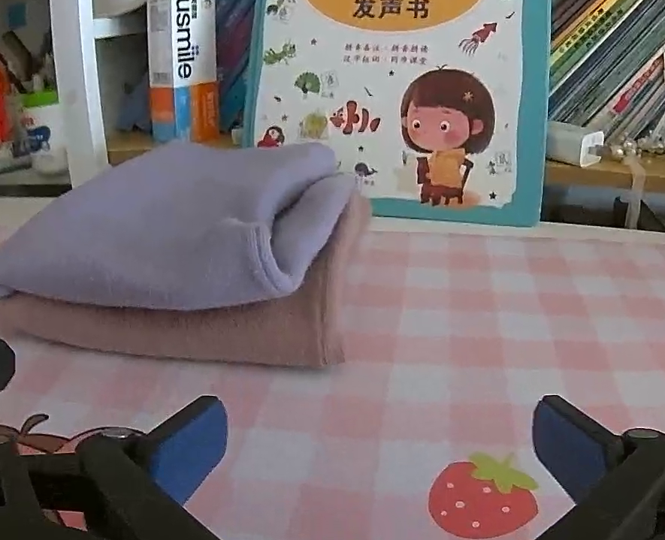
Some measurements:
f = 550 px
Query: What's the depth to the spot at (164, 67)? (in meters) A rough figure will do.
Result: 0.47 meters.
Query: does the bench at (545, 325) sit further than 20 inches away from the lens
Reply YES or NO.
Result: NO.
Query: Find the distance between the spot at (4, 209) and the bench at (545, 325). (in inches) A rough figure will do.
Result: 20 inches.
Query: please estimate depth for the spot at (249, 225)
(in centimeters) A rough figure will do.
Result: 22 centimeters.
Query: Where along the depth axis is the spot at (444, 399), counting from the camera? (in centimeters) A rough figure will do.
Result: 23 centimeters.
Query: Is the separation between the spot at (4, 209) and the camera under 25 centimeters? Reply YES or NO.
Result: NO.
